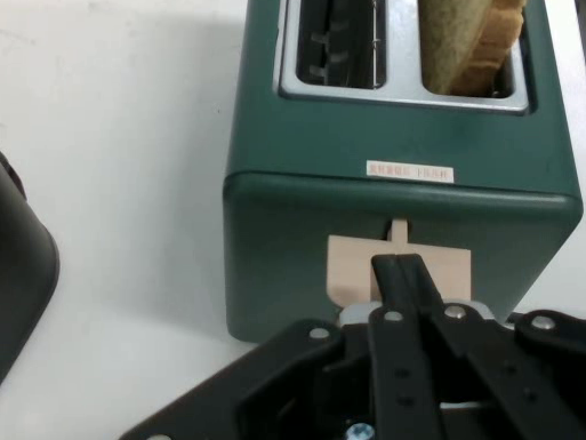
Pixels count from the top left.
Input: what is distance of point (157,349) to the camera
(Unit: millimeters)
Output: 363 mm
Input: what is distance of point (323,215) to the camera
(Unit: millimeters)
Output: 241 mm
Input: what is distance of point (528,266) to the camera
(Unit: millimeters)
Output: 264 mm
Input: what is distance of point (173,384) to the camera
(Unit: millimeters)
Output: 354 mm
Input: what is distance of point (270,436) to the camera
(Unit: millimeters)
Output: 130 mm
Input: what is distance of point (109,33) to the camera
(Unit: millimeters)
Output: 479 mm
